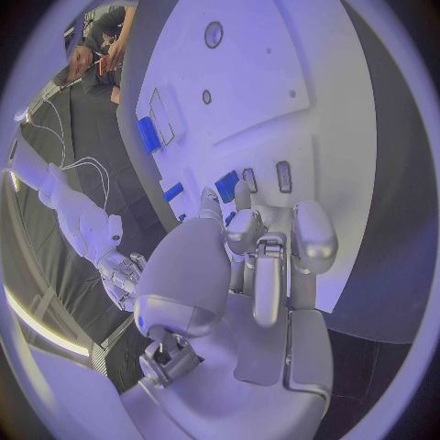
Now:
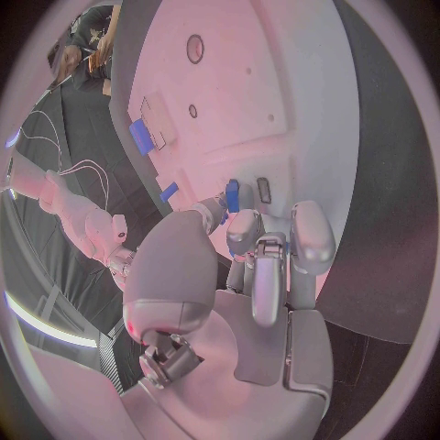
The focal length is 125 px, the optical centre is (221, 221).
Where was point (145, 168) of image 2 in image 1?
[149, 173]
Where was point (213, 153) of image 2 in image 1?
[225, 143]
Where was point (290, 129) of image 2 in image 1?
[311, 107]
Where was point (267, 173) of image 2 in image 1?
[288, 156]
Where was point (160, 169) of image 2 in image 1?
[165, 170]
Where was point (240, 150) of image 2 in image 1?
[257, 135]
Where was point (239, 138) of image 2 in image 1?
[257, 120]
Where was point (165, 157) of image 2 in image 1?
[171, 155]
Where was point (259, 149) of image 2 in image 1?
[279, 132]
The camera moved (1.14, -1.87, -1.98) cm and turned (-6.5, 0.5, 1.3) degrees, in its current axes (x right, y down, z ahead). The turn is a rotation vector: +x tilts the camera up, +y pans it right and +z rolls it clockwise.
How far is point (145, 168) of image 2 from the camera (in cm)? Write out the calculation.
Match in image 1: (149, 173)
Lens distortion: too large to triangulate
Depth by eye ≈ 39.0 cm
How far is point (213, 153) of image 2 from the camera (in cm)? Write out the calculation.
Match in image 1: (225, 143)
Lens distortion: too large to triangulate
Depth by eye ≈ 13.7 cm
